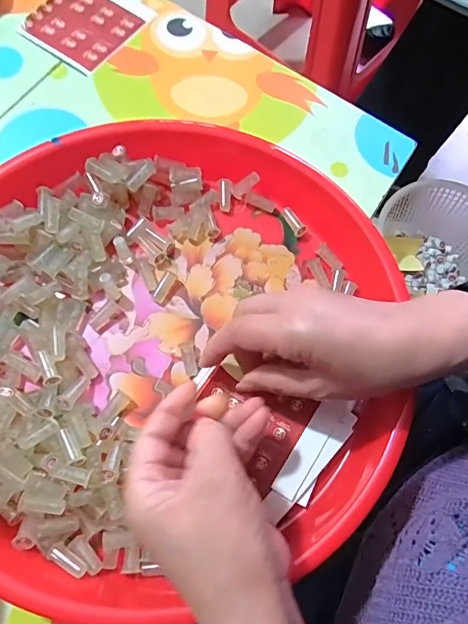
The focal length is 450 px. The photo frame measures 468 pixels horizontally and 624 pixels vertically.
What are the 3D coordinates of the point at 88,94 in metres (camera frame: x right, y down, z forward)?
(-0.121, -0.183, 0.420)

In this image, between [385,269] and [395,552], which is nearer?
[395,552]

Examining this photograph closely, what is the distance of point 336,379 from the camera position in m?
0.251

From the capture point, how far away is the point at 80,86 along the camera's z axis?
42.5 centimetres

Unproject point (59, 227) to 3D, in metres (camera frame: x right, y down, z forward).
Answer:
(-0.121, -0.057, 0.343)

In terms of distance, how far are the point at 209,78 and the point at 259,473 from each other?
344 mm

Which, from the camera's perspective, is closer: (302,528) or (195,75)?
(302,528)

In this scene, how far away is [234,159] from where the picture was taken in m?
0.360

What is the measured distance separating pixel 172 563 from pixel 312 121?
0.371 metres

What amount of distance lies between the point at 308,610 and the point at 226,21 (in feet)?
3.315

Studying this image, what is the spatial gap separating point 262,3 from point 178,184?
1.107 metres

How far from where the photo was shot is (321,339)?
24.5cm

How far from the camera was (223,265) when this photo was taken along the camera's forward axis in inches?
13.94

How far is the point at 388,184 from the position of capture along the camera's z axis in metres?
0.384

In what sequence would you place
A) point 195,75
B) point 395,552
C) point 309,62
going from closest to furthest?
1. point 395,552
2. point 195,75
3. point 309,62

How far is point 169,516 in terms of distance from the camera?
0.688ft

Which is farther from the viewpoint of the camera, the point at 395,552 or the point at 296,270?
the point at 296,270

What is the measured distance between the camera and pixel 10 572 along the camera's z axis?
25.2 centimetres

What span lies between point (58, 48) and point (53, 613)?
0.441 meters

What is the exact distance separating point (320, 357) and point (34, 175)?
0.247m

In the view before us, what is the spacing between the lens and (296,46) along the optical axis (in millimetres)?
1189

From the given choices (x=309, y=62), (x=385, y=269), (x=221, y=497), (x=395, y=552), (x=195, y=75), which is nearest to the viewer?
(x=221, y=497)

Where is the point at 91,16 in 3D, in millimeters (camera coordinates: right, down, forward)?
(-126, -269, 458)
